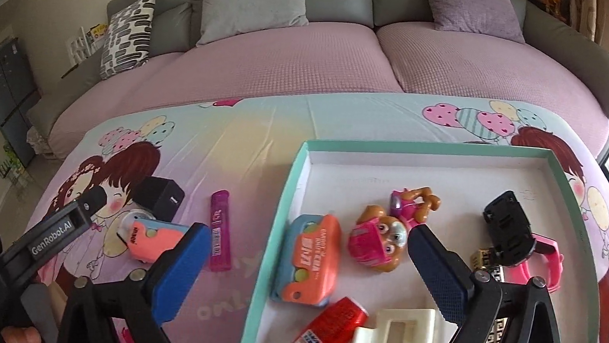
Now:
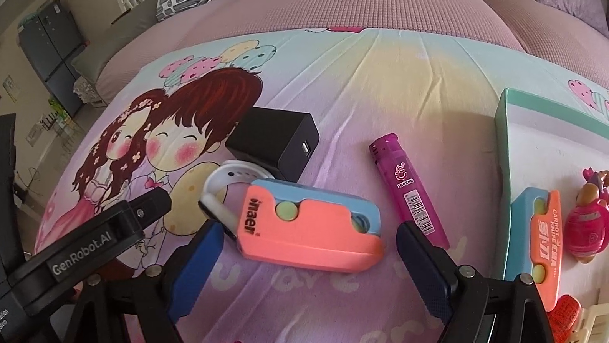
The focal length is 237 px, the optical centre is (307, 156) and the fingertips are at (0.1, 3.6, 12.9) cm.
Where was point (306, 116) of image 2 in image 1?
[170, 181]
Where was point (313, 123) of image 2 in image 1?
[177, 185]
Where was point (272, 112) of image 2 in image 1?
[155, 179]
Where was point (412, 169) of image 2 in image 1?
[226, 213]
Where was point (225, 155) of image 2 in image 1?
[136, 206]
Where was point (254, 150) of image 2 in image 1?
[144, 202]
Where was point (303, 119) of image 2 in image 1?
[168, 183]
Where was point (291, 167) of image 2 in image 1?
[163, 212]
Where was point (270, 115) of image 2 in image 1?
[153, 181]
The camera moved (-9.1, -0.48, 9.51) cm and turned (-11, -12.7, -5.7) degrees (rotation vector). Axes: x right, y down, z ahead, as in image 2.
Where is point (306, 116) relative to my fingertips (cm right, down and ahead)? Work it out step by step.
In image 1: (170, 181)
Lens distortion: too large to triangulate
Depth by eye: about 14.5 cm
Right of the camera = (x - centre x) * depth / focal length = (306 - 307) * 14.5 / 237 = -0.1 cm
Down from the camera = (y - centre y) * depth / focal length = (116 - 156) * 14.5 / 237 = -2.4 cm
From the fingertips = (right, down, depth) - fingertips = (-0.1, -2.4, 14.5) - (0.1, 3.6, 12.9) = (-0.2, -6.0, 1.6) cm
If I closed now, would that point be between the fingertips? no
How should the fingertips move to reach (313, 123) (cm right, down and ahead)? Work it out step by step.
In image 1: (177, 185)
Lens distortion: too large to triangulate
Depth by eye: about 15.2 cm
Right of the camera = (x - centre x) * depth / focal length = (313 - 307) * 15.2 / 237 = 0.4 cm
Down from the camera = (y - centre y) * depth / focal length = (123 - 156) * 15.2 / 237 = -2.1 cm
From the fingertips = (right, down, depth) - fingertips = (0.4, -2.1, 15.2) - (0.1, 3.6, 12.9) = (0.3, -5.7, 2.3) cm
If I closed now, would that point be between the fingertips? no
